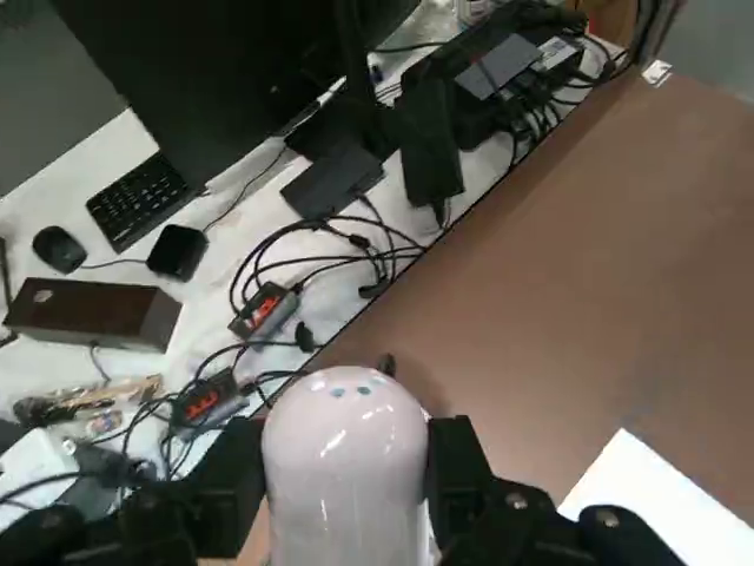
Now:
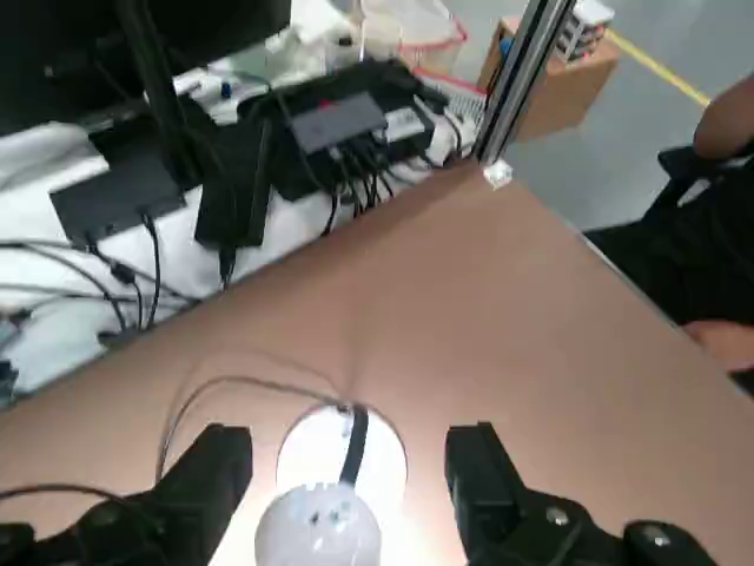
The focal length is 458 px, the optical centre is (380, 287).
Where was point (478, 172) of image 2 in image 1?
[638, 76]
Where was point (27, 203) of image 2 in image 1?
[263, 205]
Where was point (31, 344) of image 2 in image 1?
[309, 309]
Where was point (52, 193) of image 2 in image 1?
[282, 190]
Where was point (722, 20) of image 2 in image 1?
out of view
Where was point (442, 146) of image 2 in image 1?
[590, 63]
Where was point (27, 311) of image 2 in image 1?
[300, 285]
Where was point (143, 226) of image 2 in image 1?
[359, 200]
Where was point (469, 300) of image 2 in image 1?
[668, 191]
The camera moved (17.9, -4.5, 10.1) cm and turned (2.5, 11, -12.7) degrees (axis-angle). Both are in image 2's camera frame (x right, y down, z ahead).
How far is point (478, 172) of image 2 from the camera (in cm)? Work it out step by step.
In image 1: (638, 76)
Lens distortion: small
Corrected for the turn = (638, 76) rotated by (-2.5, -11, 12.7) degrees = (563, 163)
Parallax in x = 563 - 478 = 85 px
Pixels from centre = 563 - 380 = 183 px
Depth = (focal length * move right - pixels from centre * move ahead) / parallax = (458 * 17.9 - 183 * 10.1) / 85 = (8198.2 - 1848.3) / 85 = 6349.9 / 85 = 74.7 cm
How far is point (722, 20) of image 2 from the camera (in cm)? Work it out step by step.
In image 1: out of view, so can't triangulate
Estimated depth ~ 263.6 cm
